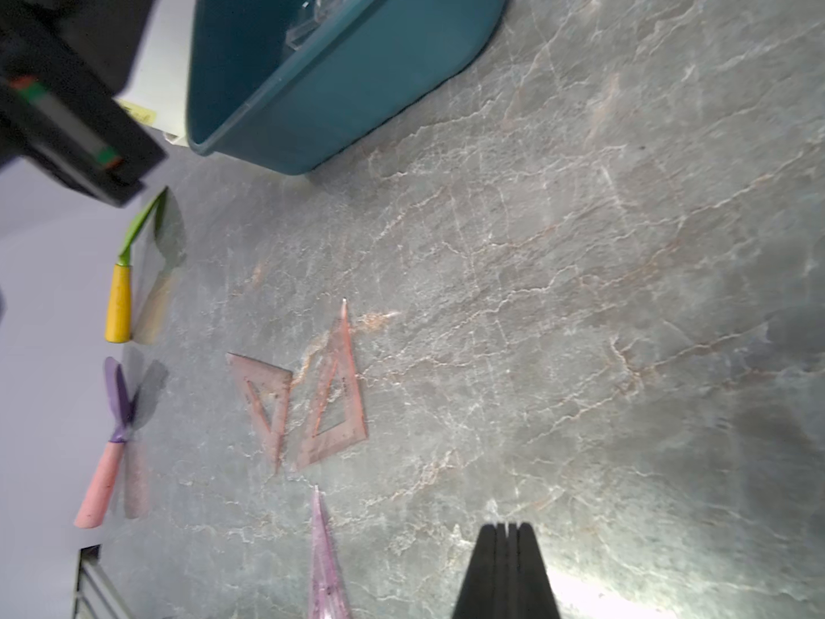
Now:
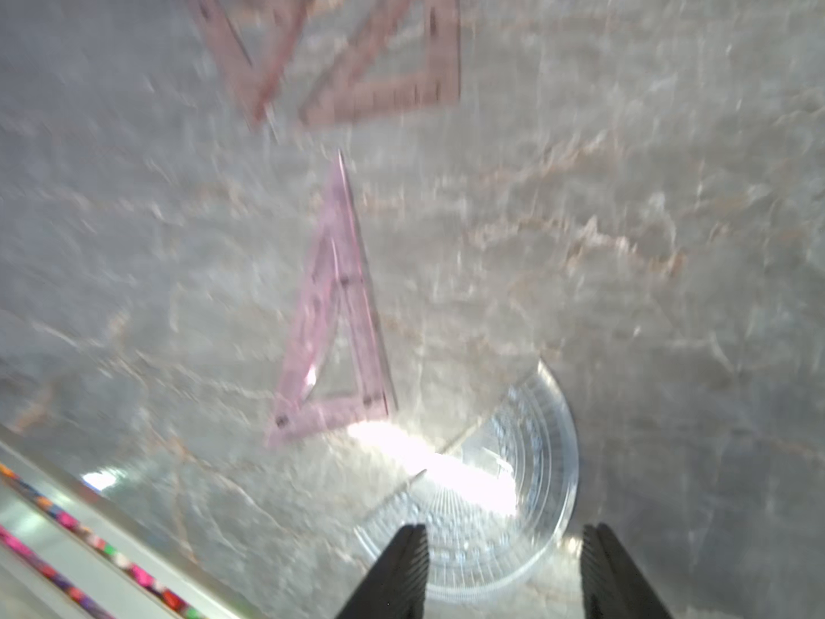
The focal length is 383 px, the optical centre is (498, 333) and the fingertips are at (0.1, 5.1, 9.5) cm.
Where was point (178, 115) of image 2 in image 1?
[245, 467]
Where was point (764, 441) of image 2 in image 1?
out of view
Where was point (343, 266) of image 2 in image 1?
[327, 575]
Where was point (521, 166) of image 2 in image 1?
[408, 485]
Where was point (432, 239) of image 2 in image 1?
[371, 549]
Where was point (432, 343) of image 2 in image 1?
out of view
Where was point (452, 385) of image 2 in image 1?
out of view
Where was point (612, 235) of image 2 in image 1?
[470, 539]
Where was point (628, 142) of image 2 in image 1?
[465, 458]
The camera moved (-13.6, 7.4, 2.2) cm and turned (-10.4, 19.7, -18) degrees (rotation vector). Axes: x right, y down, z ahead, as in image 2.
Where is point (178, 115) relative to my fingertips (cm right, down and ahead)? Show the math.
Match in image 1: (245, 467)
Lens distortion: small
Without the rotation = (245, 467) rotated by (10.4, -19.7, 18) degrees = (-29, 292)
Disparity in x = -29 − 178 = -207 px
Pixels from centre = -29 − 498 = -527 px
Depth = (focal length × move right − pixels from centre × move ahead) / disparity = (383 × (-13.6) − (-527) × 2.2) / (-207) = (-5208.8 − (-1159.4)) / (-207) = -4049.4 / (-207) = 19.6 cm
Right of the camera ≈ -16.5 cm
Down from the camera ≈ -10.4 cm
From the fingertips = (right, down, depth) − fingertips = (-16.5, -10.4, 19.6) − (0.1, 5.1, 9.5) = (-16.6, -15.5, 10.1) cm
Would the fingertips close on that exact spot? no
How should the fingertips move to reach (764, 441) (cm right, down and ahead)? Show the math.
Match in image 1: out of view, so can't triangulate
Estimated depth ≈ 13.2 cm
Right of the camera ≈ 9.2 cm
Down from the camera ≈ 3.5 cm
From the fingertips = (right, down, depth) − fingertips = (9.2, 3.5, 13.2) − (0.1, 5.1, 9.5) = (9.1, -1.6, 3.7) cm
Would the fingertips close on that exact spot? no
